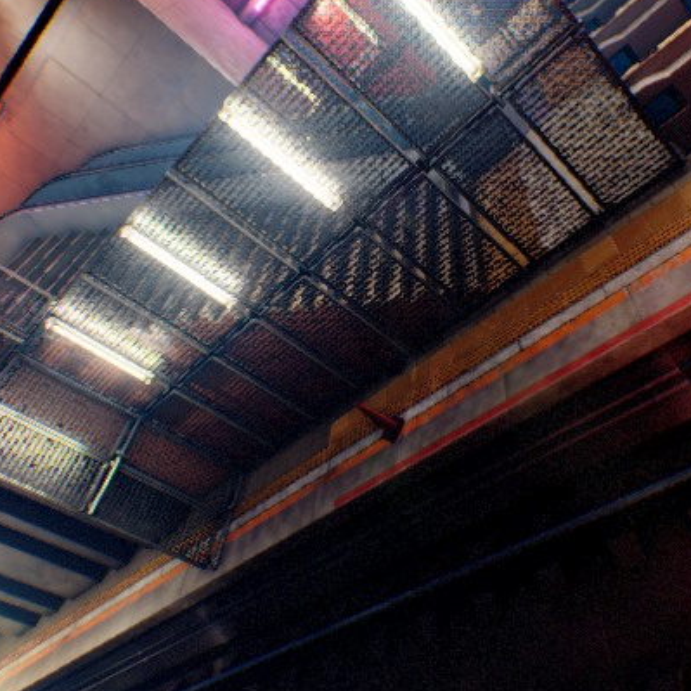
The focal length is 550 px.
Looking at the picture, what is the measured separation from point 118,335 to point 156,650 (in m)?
7.09

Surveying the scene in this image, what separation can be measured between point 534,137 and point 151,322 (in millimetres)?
8278

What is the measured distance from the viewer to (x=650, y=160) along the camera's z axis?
6730 millimetres

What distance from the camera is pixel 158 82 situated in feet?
50.8

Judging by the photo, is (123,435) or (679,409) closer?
(679,409)

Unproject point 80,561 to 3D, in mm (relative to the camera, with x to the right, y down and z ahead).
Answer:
(-6584, 5338, 15814)

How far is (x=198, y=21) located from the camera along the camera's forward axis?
15721mm

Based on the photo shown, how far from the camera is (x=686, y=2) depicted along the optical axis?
7.20 metres

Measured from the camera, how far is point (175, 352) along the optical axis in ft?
35.0

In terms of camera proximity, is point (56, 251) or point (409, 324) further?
point (56, 251)

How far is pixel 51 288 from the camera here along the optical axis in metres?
12.1

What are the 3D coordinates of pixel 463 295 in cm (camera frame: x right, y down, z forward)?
(192, -84, 866)

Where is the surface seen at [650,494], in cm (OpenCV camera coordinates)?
(338, 161, 599)

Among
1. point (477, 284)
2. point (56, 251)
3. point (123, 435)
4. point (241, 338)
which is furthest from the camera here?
point (56, 251)

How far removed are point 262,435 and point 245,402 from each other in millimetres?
774

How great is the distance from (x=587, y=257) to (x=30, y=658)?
1771cm

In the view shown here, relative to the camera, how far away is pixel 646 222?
22.5 ft

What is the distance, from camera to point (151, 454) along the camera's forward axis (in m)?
11.7

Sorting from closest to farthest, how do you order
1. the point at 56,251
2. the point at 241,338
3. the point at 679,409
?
1. the point at 679,409
2. the point at 241,338
3. the point at 56,251

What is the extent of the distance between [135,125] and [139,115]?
0.37 metres

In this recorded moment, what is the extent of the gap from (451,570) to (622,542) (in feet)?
9.00

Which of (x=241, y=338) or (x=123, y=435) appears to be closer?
(x=241, y=338)

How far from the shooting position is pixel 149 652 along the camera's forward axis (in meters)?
13.4
